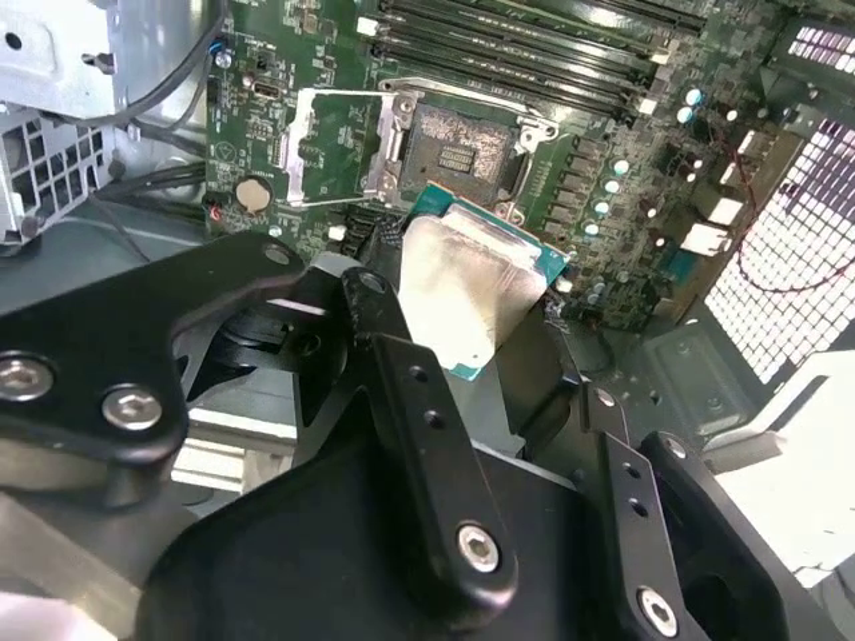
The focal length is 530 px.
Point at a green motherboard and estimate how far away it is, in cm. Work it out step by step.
Location: (577, 119)
Edges: (207, 165), (751, 165)
Size in the image = 751 − 207 = 544 px
True size ≈ 31.1 cm
Depth = focal length × true size ÷ size in the image = 530 × 31.1 ÷ 544 = 30.3 cm
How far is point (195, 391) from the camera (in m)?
0.09
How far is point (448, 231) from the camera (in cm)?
13.7
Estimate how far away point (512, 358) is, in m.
0.15
